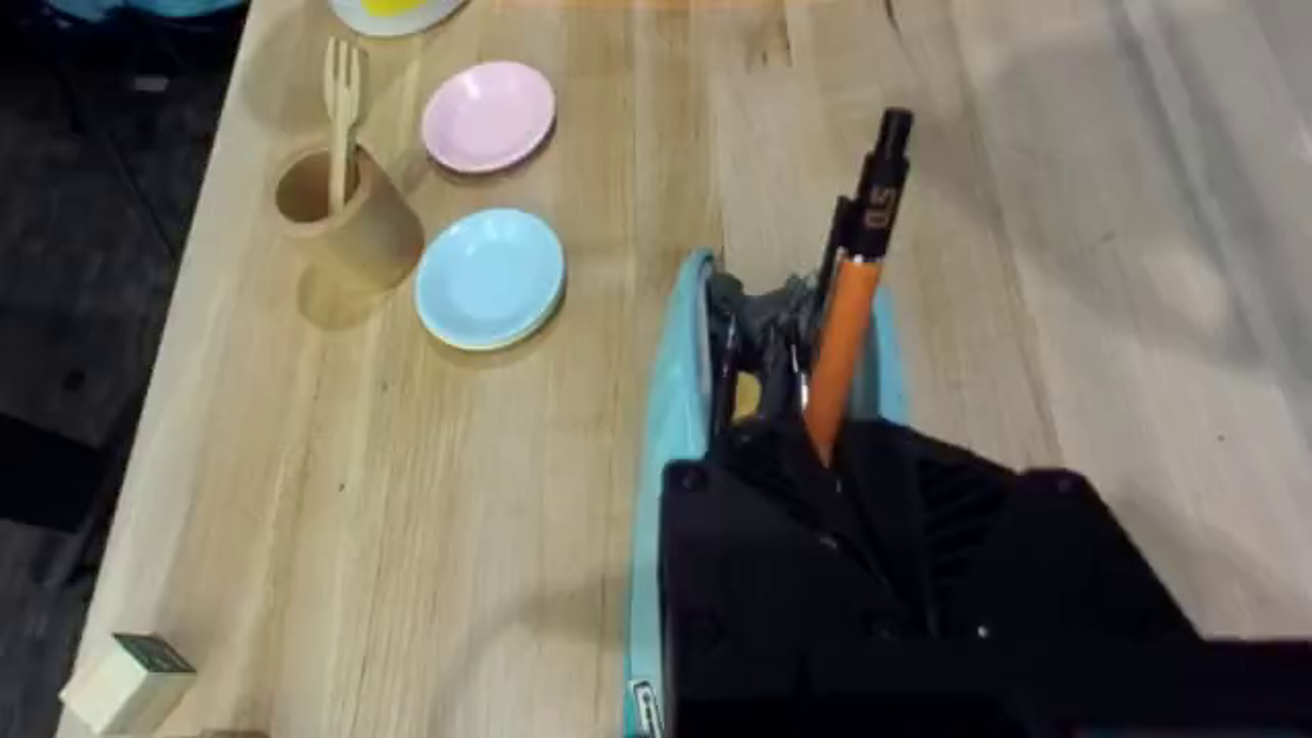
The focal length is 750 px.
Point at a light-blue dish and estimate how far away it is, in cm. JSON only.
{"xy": [488, 283], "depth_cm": 38.5}
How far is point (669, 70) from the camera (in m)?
0.435
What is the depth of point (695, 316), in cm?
26.2
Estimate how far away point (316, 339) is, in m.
0.399
